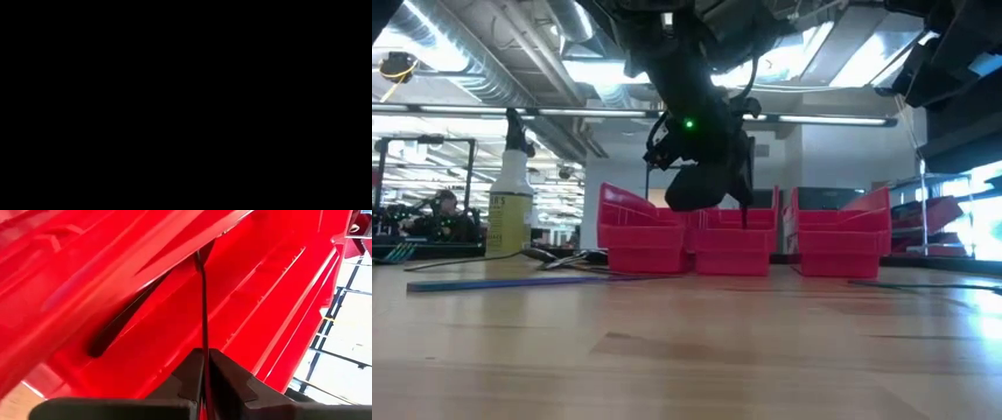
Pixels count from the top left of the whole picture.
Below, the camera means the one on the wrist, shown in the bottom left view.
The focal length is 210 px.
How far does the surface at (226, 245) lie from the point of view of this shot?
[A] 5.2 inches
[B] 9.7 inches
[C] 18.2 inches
B
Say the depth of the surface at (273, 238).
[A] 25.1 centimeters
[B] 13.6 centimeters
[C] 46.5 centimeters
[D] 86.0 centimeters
A
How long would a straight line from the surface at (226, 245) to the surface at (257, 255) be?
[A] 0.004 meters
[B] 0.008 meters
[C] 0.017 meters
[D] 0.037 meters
D
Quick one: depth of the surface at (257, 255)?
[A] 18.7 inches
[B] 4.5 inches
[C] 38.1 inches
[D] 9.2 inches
D
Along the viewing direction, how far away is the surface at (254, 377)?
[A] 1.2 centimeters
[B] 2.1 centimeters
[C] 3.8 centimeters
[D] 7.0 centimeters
D
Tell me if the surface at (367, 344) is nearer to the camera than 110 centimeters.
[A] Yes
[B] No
B
